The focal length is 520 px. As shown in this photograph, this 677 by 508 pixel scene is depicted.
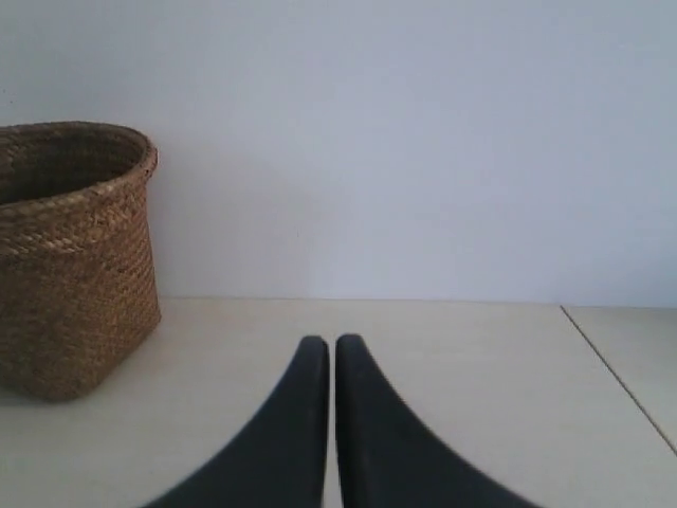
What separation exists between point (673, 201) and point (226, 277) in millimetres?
607

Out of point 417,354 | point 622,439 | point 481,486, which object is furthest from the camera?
point 417,354

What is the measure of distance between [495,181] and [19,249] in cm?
53.0

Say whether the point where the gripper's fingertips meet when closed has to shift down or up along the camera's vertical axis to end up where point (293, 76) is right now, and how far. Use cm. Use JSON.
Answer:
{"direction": "up", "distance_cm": 20.8}

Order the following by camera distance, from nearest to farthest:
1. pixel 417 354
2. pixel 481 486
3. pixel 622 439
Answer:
pixel 481 486, pixel 622 439, pixel 417 354

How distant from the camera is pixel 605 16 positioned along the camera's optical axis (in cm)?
58.0

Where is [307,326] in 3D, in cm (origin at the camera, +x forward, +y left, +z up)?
(69.8, 3.9, -13.0)

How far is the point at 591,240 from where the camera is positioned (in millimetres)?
717

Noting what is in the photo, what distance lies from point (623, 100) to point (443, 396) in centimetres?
40.8

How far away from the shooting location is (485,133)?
641 mm

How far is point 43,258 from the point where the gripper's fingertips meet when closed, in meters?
0.43

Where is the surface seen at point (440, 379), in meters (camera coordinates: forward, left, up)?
(0.608, -0.121, -0.174)

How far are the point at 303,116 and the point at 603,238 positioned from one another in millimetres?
439

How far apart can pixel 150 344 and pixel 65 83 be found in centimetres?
32.3

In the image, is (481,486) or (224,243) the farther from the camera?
(224,243)

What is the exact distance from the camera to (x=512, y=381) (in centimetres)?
61.1

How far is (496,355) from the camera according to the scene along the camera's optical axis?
65.5cm

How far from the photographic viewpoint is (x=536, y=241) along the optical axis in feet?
2.35

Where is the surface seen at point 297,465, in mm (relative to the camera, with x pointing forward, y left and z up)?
(68, 5, -30)

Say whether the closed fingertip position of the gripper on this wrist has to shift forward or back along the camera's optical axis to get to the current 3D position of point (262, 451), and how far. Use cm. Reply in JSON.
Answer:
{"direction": "back", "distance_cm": 4.9}

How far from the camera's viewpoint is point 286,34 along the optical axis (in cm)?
58.0

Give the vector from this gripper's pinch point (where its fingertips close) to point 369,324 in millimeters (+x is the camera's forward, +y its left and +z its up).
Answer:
(586, -45, -97)

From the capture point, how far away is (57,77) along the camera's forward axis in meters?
0.60

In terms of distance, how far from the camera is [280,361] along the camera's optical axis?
62.8 cm

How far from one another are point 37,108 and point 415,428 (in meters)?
0.67

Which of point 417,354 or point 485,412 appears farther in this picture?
point 417,354

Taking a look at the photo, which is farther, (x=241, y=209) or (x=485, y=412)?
(x=241, y=209)
